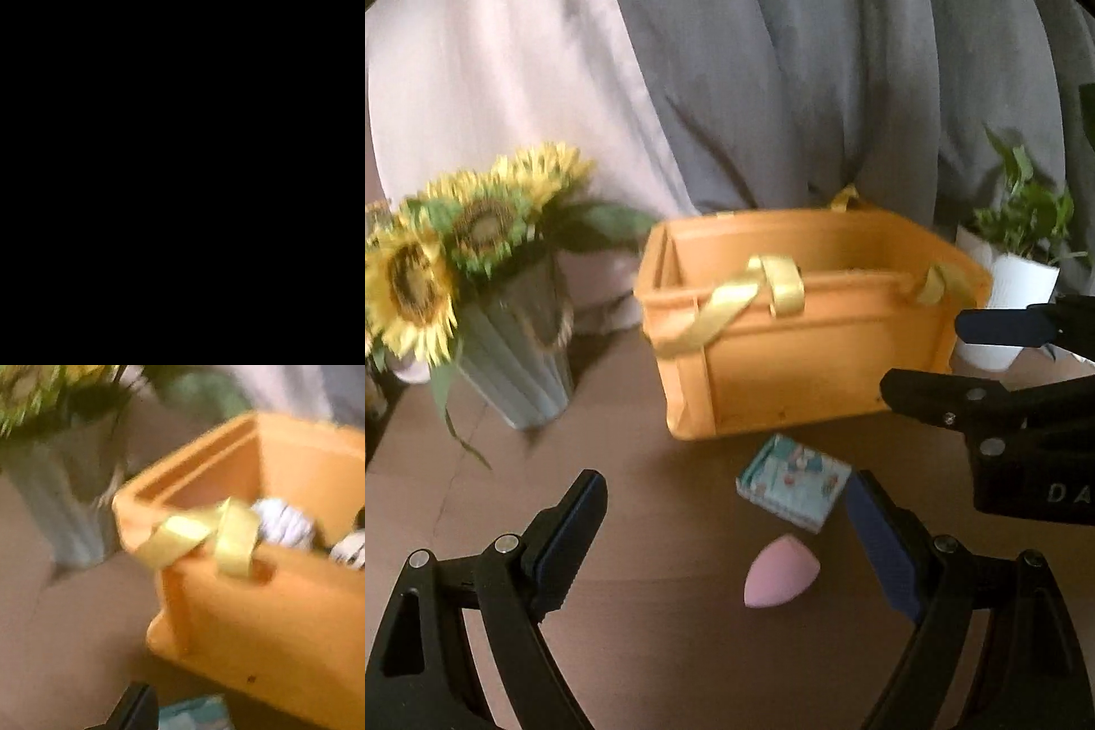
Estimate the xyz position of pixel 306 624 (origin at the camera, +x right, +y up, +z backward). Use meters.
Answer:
(0.070, -0.043, -0.216)

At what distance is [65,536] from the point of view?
1.340ft

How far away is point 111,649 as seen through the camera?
1.113 feet

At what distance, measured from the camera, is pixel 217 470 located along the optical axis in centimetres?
31.6

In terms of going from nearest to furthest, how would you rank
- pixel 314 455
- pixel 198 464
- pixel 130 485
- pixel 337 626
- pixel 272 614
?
1. pixel 337 626
2. pixel 272 614
3. pixel 130 485
4. pixel 198 464
5. pixel 314 455

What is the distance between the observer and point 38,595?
0.41 meters

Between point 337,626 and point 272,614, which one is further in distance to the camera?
point 272,614

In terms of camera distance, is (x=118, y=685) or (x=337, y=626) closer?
(x=337, y=626)

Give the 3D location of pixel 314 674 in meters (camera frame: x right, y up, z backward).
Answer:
(0.084, -0.082, -0.241)

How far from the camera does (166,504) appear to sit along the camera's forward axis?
0.27m

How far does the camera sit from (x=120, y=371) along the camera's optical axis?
0.34m

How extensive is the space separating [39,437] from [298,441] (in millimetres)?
222

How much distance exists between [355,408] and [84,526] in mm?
307

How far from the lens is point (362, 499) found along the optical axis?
32.3 cm

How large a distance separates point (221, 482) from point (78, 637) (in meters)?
0.19

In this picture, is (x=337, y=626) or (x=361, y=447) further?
(x=361, y=447)

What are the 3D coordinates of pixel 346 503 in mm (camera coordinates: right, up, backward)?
(144, 41, -335)

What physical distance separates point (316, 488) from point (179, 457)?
136 millimetres

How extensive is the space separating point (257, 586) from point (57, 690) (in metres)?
0.20

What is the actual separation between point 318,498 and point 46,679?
0.959ft

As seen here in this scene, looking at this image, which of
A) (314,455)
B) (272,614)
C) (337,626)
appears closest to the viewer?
(337,626)

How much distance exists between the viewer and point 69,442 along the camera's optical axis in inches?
12.90

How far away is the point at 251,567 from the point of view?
0.639 ft
